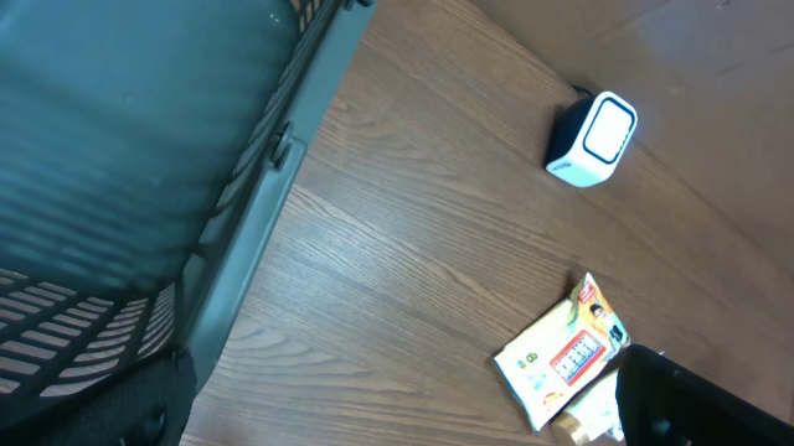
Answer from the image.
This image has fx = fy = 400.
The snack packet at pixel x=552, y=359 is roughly 11.3cm across.
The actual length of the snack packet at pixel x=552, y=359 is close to 18.8cm.
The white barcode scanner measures 10.9cm across.
